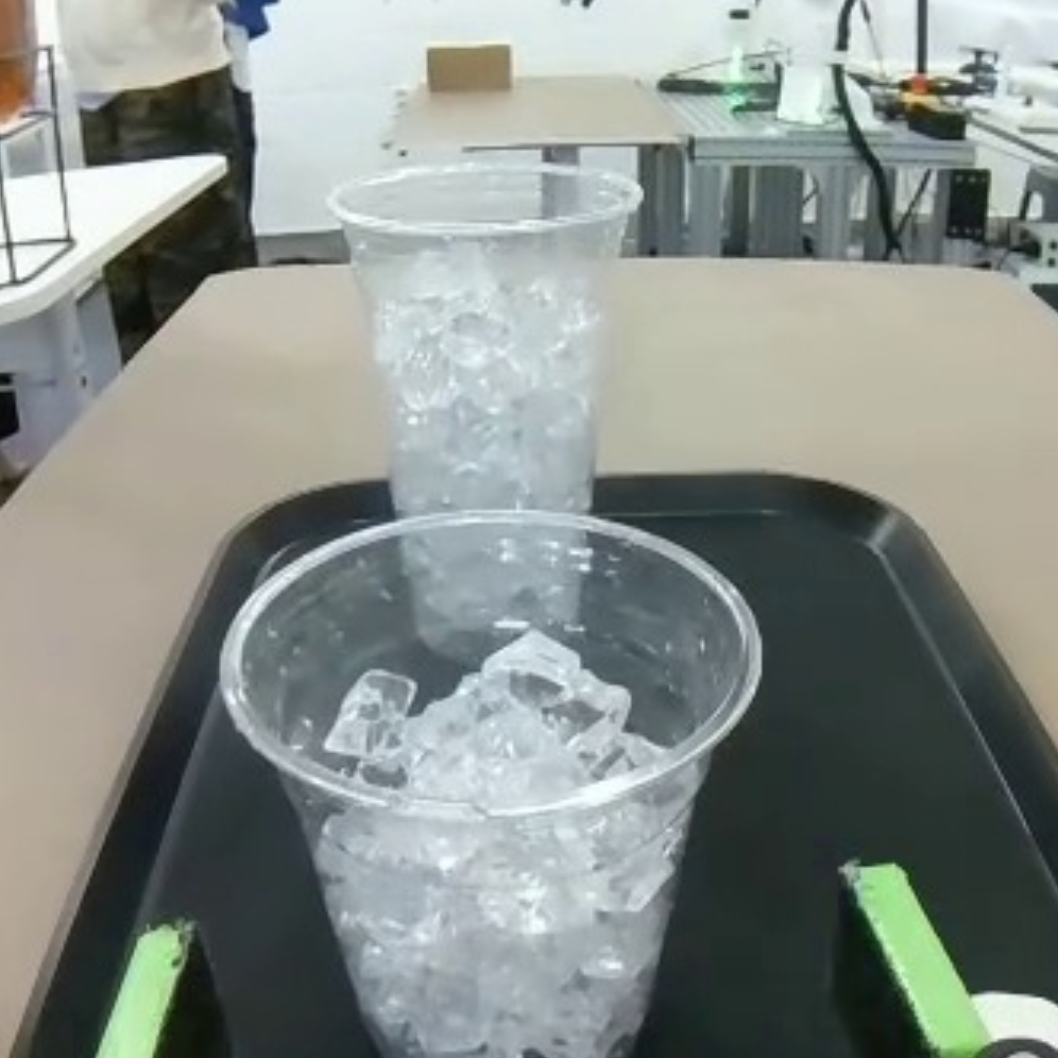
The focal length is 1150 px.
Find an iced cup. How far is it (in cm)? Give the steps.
Location: (396, 753)
Opposite edges: (426, 517), (644, 1013)
Apparent size = √((644 − 426)² + (1013 − 517)²) = 542 px
Actual size ≈ 11.0 cm
Distance = focal length × actual size / apparent size = 1150 × 11.0 / 542 = 23.3 cm
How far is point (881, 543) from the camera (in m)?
0.433
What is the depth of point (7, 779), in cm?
32.7
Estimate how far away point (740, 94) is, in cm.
263.0
